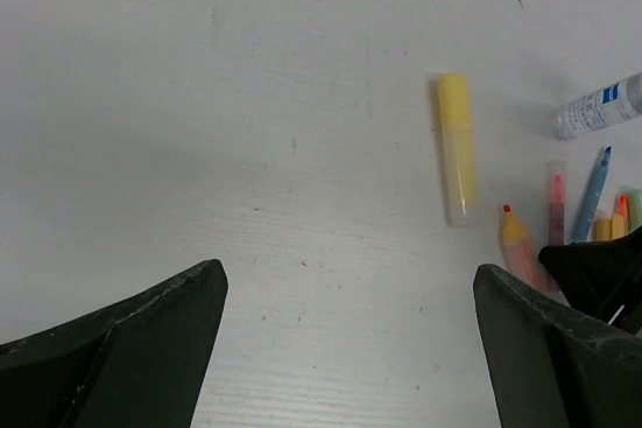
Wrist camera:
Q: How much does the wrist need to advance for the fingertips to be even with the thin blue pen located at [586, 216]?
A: Approx. 17.9 centimetres.
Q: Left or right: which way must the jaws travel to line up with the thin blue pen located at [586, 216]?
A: The thin blue pen located at [586, 216]? right.
